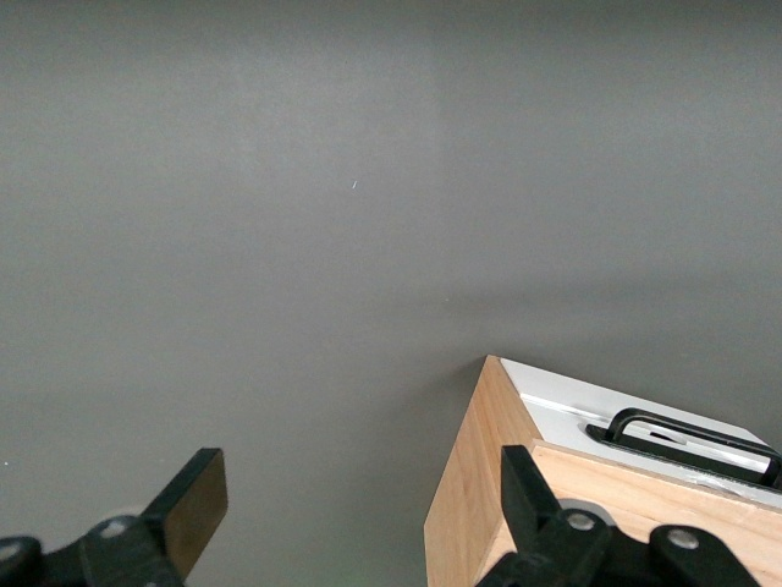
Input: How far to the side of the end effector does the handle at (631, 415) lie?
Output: 22.0 cm to the right
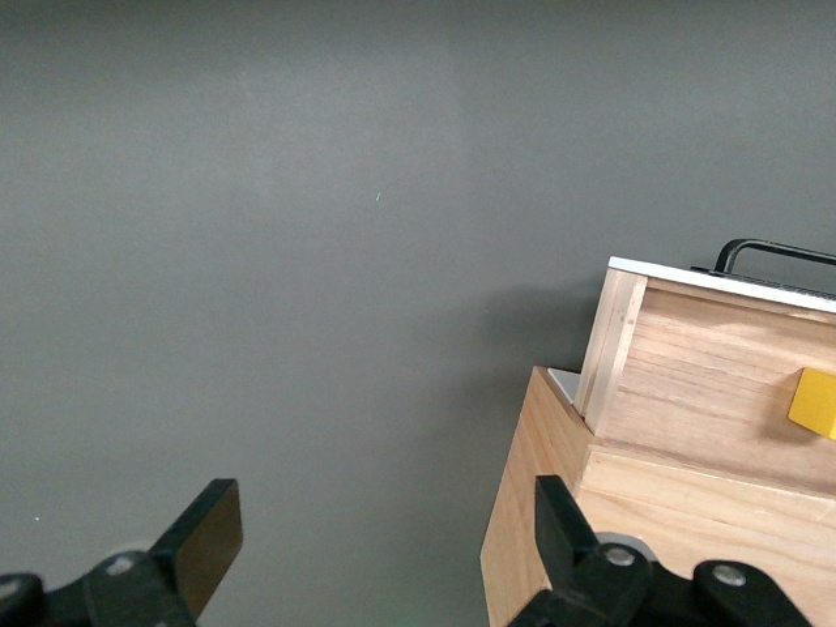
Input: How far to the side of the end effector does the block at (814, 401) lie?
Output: 35.1 cm to the right
